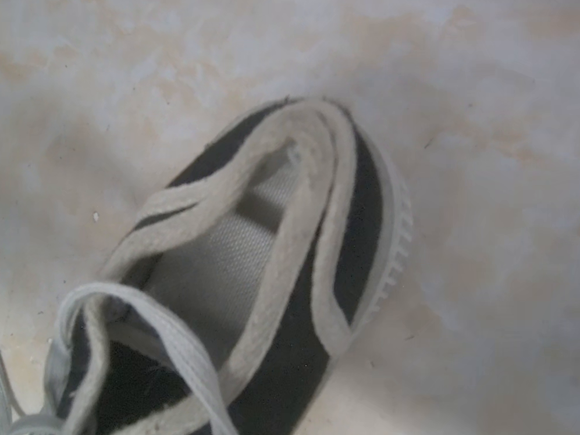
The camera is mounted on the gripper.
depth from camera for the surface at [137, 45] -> 189 millimetres
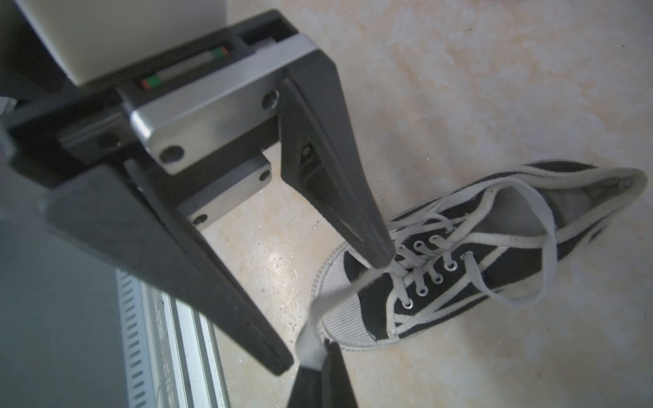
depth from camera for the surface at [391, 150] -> 257 millimetres
